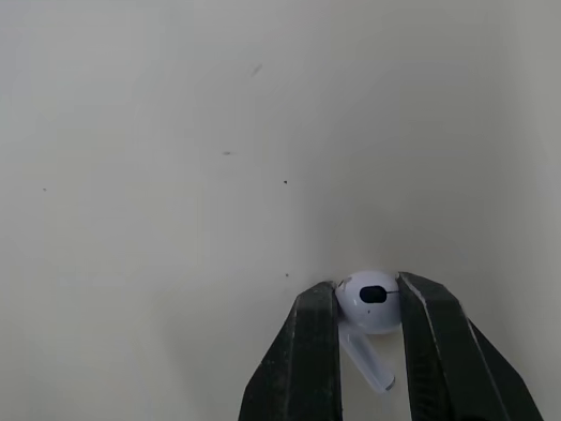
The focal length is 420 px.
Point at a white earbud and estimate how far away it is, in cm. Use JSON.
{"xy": [367, 296], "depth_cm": 9.4}
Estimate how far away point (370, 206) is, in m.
0.101
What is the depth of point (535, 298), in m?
0.109
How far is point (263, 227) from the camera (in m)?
0.100
